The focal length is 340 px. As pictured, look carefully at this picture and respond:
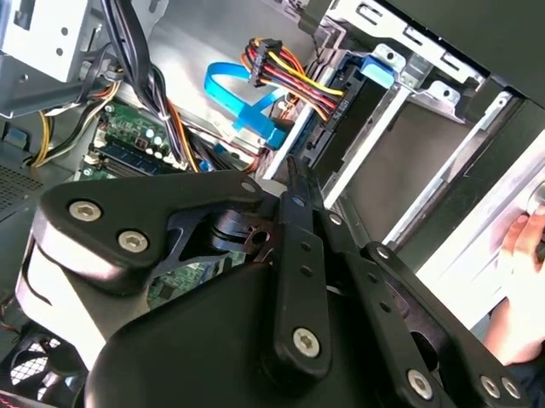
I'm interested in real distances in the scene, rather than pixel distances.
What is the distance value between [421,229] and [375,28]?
0.352ft

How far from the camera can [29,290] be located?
8.2 cm

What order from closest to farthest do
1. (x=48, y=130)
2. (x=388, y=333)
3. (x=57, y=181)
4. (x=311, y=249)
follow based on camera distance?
(x=388, y=333) < (x=311, y=249) < (x=48, y=130) < (x=57, y=181)

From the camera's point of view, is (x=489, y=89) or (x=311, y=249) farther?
(x=489, y=89)

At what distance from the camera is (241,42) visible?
30.6 centimetres

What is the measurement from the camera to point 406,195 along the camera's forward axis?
24.1 cm

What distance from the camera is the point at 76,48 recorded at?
0.161 meters

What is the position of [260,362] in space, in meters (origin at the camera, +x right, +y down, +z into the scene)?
(-0.002, 0.032, 0.066)

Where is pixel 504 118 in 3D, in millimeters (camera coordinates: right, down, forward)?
(115, -41, 165)

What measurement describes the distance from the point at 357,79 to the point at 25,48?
164 mm

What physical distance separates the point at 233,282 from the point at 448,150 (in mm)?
184

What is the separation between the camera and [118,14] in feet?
0.612

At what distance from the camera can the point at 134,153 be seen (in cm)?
32.7

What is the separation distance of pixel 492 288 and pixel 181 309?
474mm

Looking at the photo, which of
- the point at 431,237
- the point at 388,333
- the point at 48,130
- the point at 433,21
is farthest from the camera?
the point at 48,130

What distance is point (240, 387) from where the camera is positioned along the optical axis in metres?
0.060

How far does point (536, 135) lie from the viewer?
6.46 inches

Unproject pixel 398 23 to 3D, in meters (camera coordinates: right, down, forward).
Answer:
(0.057, -0.079, 0.149)

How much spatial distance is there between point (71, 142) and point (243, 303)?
0.321 m

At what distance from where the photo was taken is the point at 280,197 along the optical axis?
0.408ft

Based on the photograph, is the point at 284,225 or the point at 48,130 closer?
the point at 284,225

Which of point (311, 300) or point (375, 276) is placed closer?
point (311, 300)

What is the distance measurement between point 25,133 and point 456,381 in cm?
40.2
